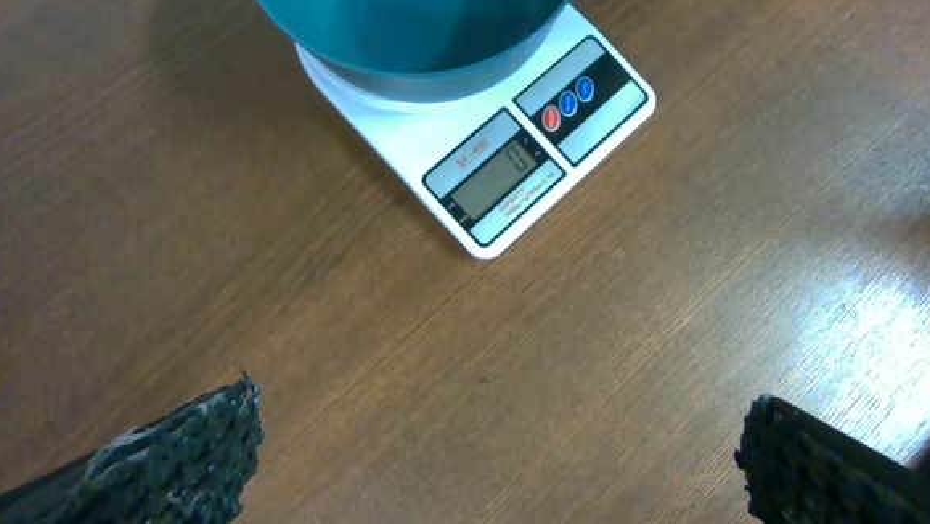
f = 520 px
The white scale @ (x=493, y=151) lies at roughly 0.31m from the camera.
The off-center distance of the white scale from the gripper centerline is 0.01m to the left.
